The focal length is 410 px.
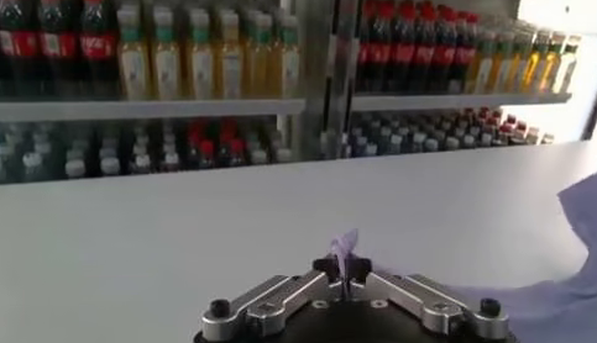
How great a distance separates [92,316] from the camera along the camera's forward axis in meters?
0.288

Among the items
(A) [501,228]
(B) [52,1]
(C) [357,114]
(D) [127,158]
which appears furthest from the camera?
(C) [357,114]

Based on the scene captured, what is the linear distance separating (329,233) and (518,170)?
33.6 centimetres

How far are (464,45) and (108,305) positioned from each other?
115.3cm

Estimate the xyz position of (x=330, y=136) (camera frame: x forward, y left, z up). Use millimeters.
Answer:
(1020, -81, 88)

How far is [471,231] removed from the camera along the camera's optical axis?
0.418 metres

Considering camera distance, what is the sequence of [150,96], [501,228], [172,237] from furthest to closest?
[150,96]
[501,228]
[172,237]

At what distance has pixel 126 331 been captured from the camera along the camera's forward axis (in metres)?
0.279

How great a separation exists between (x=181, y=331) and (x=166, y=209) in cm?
15.6

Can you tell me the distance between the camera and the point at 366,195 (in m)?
0.469

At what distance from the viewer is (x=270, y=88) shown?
1.029 meters

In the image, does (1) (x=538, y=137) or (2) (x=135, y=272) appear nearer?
(2) (x=135, y=272)

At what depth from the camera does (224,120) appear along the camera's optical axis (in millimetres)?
1165

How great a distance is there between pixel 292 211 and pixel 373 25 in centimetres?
78.6

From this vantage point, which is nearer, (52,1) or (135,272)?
(135,272)

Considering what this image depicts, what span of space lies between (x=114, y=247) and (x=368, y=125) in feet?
3.421

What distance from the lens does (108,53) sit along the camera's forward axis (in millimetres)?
878

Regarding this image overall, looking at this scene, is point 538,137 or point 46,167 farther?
point 538,137

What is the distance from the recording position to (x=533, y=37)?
4.087 feet

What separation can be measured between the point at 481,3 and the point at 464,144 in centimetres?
60.5

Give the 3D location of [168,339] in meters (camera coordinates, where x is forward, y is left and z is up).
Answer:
(0.276, 0.086, -0.112)

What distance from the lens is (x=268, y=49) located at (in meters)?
0.995

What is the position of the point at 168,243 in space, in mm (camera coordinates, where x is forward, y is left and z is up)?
(365, 114, -63)
